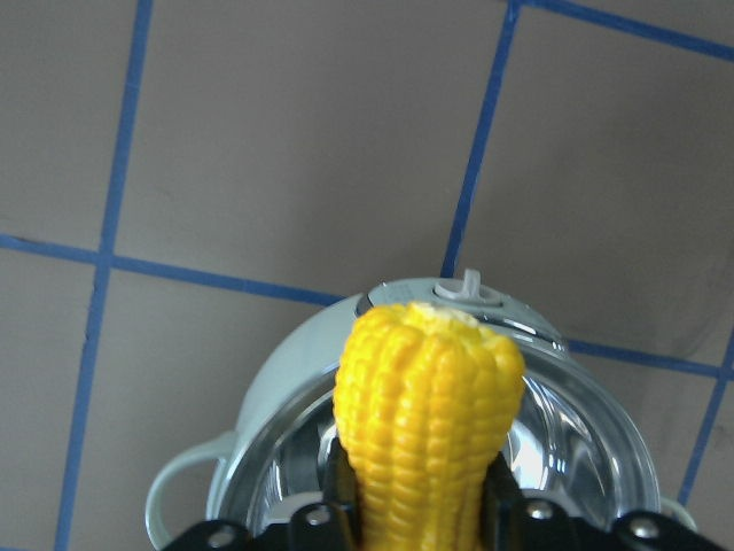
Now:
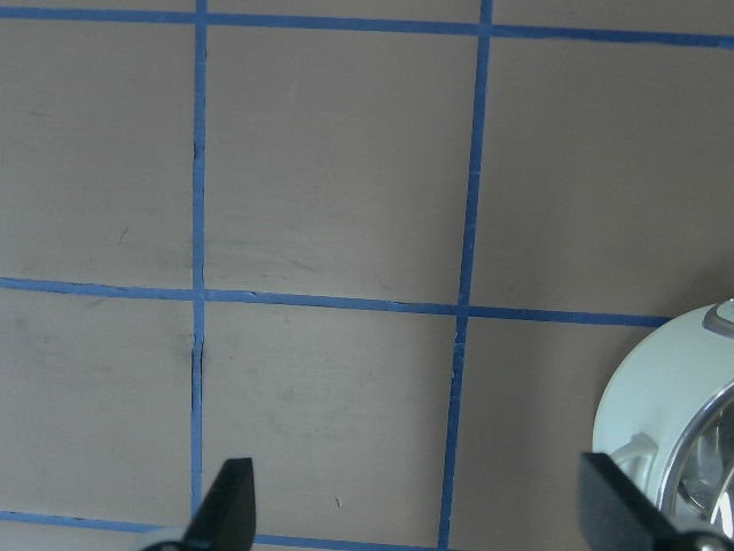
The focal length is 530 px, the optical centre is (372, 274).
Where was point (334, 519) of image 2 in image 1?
out of view
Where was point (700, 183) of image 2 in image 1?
[403, 147]
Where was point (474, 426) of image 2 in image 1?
[109, 407]
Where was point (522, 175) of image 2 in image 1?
[192, 100]
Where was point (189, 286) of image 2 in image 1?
out of view
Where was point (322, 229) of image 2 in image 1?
out of view
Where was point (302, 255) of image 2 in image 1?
out of view
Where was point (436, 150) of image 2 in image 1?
[83, 49]
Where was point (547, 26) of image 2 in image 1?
out of view
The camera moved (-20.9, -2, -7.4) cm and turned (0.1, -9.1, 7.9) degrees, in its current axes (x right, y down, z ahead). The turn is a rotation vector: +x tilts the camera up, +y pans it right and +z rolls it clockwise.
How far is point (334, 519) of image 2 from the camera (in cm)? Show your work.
Same point in image 1: out of view, so can't triangulate
Depth: about 50.8 cm
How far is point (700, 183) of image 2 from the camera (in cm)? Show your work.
Same point in image 1: (403, 147)
Lens distortion: small
Corrected for the turn = (403, 147) rotated by (-0.1, 9.1, -7.9) degrees = (470, 137)
Parallax in x = 470 - 700 = -230 px
Pixels from centre = 470 - 372 = 98 px
Depth = (focal length * move right - pixels from centre * move ahead) / parallax = (530 * (-20.9) - 98 * (-7.4)) / (-230) = (-11077 - (-725.2)) / (-230) = -10351.8 / (-230) = 45.0 cm
